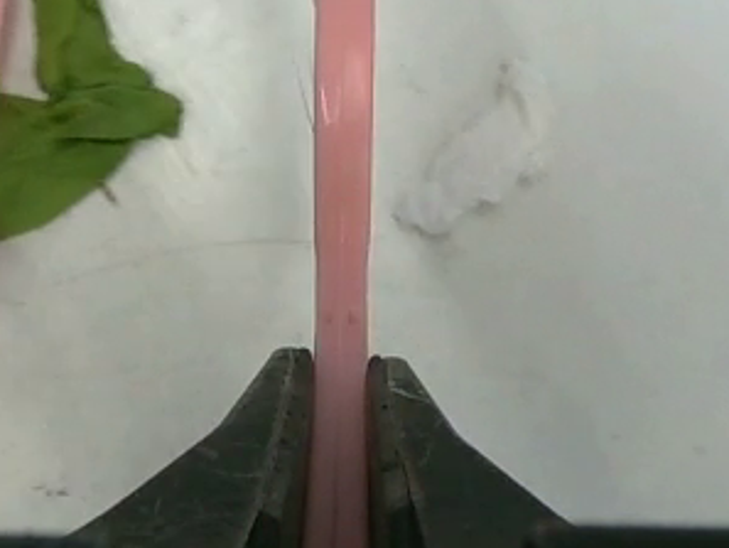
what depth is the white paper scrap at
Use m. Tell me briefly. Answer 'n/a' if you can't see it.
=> Roughly 0.380 m.
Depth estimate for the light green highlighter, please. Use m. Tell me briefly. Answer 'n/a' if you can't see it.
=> n/a
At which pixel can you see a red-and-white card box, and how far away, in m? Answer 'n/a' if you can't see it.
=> n/a
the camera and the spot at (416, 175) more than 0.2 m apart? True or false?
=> True
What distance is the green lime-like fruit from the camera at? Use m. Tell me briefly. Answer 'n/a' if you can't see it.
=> n/a
